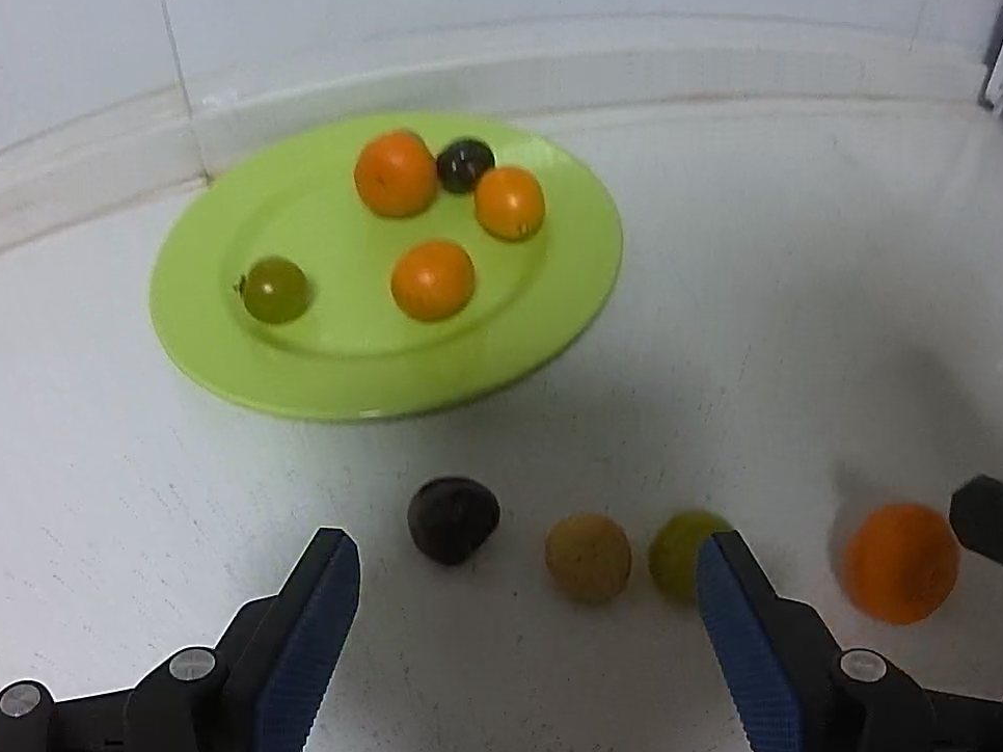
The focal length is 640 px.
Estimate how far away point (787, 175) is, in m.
0.357
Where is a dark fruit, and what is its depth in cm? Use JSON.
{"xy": [451, 517], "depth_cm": 18.4}
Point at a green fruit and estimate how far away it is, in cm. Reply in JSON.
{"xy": [272, 288], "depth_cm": 24.3}
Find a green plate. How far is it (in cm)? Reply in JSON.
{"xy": [353, 358], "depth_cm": 24.1}
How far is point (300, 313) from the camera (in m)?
0.256
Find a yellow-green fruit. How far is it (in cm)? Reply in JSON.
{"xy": [676, 545], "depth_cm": 17.9}
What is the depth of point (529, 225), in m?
0.283
